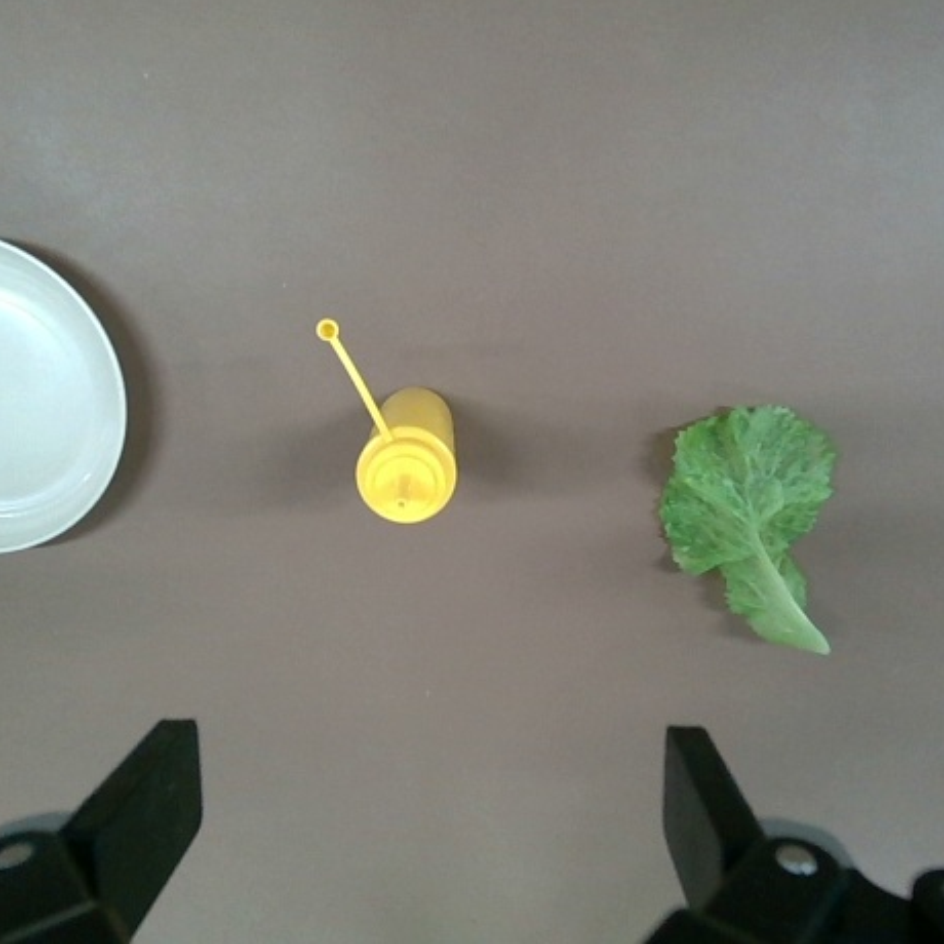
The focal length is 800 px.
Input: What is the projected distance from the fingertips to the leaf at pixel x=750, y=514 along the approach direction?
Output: 34.4 cm
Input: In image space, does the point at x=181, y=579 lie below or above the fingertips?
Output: above
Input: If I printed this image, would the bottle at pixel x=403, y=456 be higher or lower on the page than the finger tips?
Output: higher
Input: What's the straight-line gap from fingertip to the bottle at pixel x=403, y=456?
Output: 21.4 cm
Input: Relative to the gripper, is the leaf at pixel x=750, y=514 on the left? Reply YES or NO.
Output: NO
